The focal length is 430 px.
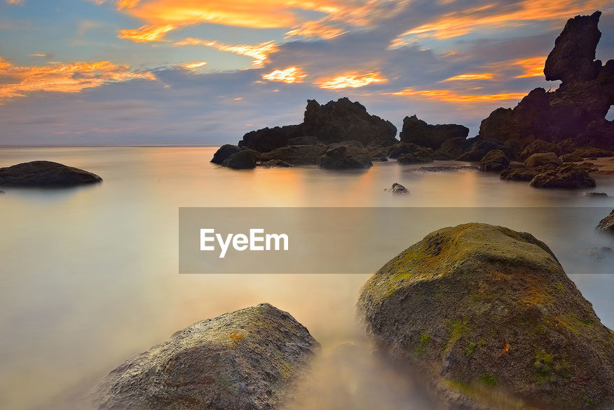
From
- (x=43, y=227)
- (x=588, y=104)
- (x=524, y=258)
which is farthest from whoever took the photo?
(x=588, y=104)

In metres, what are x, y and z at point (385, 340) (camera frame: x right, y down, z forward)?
(0.74, 1.26, 3.88)

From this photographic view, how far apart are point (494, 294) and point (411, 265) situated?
120 centimetres

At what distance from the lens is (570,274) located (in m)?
6.58

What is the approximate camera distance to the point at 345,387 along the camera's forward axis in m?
3.38

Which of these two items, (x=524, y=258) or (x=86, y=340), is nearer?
(x=524, y=258)

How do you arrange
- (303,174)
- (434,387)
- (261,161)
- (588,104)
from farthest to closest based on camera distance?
(588,104)
(261,161)
(303,174)
(434,387)

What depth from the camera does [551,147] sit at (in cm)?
3574

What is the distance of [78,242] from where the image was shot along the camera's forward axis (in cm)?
934

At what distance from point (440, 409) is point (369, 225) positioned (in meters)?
8.12

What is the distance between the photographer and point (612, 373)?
292 cm

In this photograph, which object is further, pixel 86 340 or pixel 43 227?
pixel 43 227

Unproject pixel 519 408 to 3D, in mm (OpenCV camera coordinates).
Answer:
(1457, 1394, 2797)

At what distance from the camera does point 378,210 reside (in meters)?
13.6

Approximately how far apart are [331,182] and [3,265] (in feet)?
59.4

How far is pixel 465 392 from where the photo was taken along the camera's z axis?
299 centimetres

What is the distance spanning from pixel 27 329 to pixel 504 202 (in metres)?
15.0

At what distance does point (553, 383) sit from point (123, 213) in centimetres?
1273

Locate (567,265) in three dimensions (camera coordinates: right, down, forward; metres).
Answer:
(4.42, 1.03, 7.12)

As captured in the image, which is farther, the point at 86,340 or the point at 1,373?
the point at 86,340

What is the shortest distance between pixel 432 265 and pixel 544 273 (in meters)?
0.96

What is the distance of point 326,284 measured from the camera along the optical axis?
245 inches

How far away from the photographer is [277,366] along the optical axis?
3.35m
